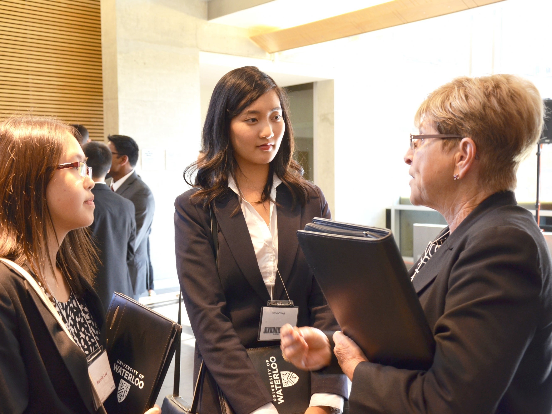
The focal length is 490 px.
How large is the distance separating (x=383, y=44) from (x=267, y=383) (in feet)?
30.4

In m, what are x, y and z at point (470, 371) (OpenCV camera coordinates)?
(0.38, 0.32, 0.97)

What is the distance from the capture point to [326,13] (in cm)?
727

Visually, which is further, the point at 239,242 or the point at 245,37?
the point at 245,37

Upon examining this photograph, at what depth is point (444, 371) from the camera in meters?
1.01

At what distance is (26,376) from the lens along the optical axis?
1.10 meters

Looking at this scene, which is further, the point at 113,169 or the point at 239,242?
the point at 113,169

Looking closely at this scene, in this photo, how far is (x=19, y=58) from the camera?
6.27m

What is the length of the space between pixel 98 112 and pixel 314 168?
432 cm

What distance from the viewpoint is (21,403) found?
1083mm

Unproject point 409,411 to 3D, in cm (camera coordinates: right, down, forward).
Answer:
(28, 44, 105)

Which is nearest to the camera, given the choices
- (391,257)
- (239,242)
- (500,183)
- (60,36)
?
(391,257)

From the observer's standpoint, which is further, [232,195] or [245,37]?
[245,37]

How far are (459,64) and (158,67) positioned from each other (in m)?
5.89

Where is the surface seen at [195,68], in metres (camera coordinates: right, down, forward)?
(-1.18, -2.03, 7.17)

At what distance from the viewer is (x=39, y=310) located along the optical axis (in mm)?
1130

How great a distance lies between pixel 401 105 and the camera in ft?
33.2

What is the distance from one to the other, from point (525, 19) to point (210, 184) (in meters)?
8.21

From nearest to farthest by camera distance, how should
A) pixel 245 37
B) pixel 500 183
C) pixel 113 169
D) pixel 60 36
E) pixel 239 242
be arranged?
pixel 500 183 < pixel 239 242 < pixel 113 169 < pixel 60 36 < pixel 245 37

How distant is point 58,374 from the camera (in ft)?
3.81

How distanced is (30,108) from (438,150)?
6.35m

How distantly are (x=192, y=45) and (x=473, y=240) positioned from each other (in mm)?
6731

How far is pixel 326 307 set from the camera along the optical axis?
67.5 inches
